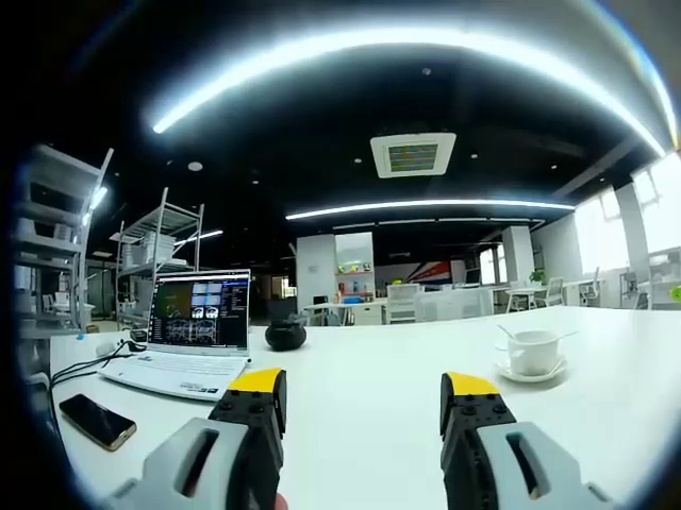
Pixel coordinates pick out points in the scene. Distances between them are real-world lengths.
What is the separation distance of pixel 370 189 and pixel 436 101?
1.95 meters

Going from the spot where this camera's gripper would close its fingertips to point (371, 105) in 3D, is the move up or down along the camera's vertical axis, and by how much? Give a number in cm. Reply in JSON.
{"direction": "up", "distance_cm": 162.5}

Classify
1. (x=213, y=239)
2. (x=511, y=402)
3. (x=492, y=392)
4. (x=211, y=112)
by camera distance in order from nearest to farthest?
(x=492, y=392) < (x=511, y=402) < (x=211, y=112) < (x=213, y=239)

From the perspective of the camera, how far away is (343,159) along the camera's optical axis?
2.59 m

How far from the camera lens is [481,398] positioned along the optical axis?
7.1 centimetres

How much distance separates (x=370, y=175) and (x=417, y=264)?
296.3 centimetres

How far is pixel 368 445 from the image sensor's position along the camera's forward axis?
192 mm

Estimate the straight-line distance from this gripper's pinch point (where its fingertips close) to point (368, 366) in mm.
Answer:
398

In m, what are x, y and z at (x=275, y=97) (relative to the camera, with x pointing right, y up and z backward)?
(-0.748, 1.577, -1.454)

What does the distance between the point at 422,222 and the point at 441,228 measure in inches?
22.92

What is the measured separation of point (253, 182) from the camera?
2.85m

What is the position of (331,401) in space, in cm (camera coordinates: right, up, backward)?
(-4.2, -20.2, -31.2)

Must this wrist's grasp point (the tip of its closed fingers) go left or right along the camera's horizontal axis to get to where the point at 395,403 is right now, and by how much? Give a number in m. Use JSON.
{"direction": "right", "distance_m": 0.058}

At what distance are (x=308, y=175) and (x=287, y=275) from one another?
3181mm

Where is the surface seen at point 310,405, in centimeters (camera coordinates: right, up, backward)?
(-7.3, -20.2, -29.5)

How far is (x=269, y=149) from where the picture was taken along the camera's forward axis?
2201 millimetres

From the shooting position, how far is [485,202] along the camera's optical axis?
3693 mm

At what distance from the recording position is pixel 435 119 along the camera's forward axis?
1831 millimetres

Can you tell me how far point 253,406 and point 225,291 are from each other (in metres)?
0.56

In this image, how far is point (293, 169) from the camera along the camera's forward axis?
2.70 metres

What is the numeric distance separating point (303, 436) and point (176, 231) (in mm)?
2974

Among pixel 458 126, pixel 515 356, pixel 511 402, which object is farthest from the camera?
pixel 458 126

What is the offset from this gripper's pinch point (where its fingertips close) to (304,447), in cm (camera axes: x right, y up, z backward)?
(-5.6, -14.2, -6.2)

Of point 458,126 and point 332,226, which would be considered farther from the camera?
point 332,226

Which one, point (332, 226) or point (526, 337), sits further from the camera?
point (332, 226)

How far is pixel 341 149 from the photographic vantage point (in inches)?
93.53

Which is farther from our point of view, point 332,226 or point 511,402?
point 332,226
